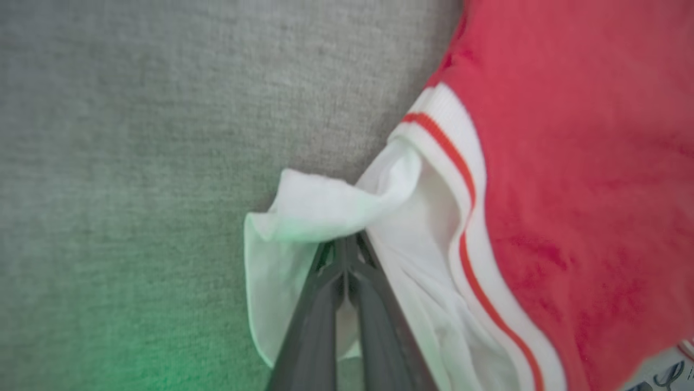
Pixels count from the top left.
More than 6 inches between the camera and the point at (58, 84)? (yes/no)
No.
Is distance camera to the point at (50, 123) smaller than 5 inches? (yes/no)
Yes.
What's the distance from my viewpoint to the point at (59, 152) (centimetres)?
~6.5 centimetres.
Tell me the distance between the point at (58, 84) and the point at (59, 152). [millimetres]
~17 millimetres.
